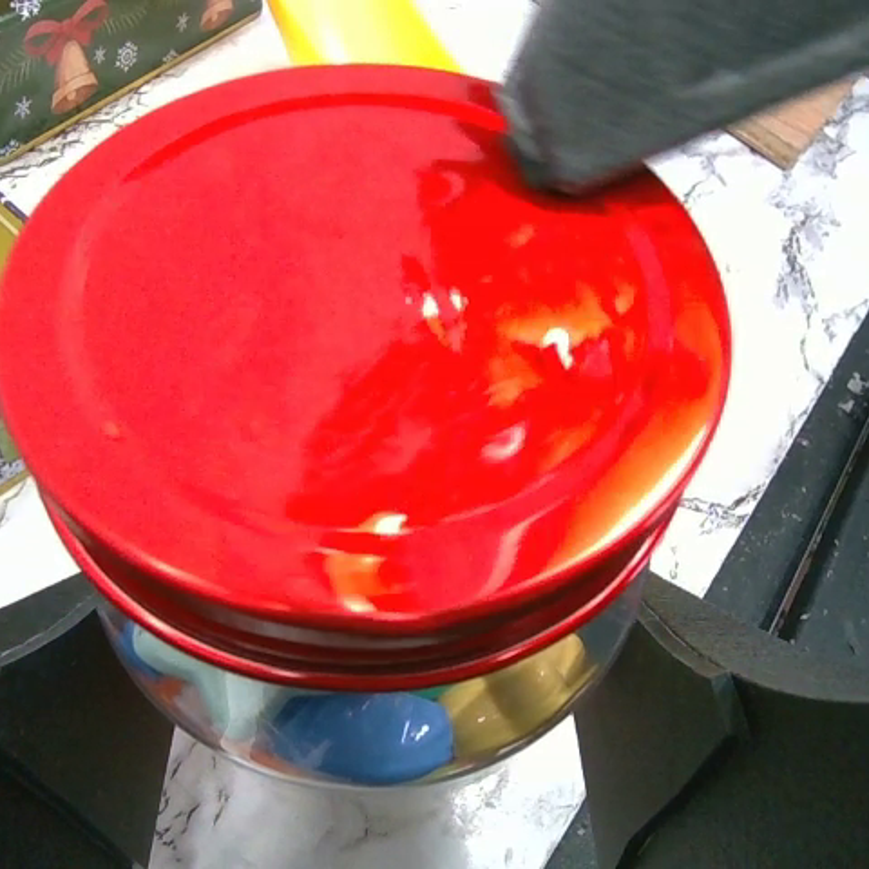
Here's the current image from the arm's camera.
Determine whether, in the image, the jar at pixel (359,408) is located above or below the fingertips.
above
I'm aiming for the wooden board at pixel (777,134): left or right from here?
right
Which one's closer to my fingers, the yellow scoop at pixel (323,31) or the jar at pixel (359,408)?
jar
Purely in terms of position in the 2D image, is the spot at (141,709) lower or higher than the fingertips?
lower
